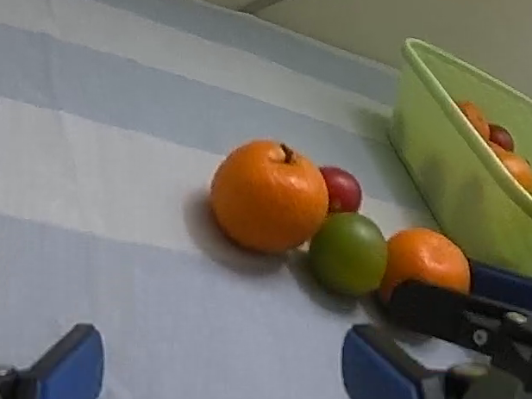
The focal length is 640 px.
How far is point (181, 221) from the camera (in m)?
0.230
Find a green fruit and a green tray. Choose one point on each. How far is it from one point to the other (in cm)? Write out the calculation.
Green fruit: pixel (347, 257), depth ≈ 23.3 cm
Green tray: pixel (477, 202), depth ≈ 29.8 cm
Difference in the image plane ≈ 7.9 cm
Depth difference = 29.8 - 23.3 = 6.5 cm
Total distance = √(difference in the image plane² + depth difference²) = √(7.9² + 6.5²) = 10.2 cm
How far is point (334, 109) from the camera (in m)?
0.380
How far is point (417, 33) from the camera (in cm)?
51.0
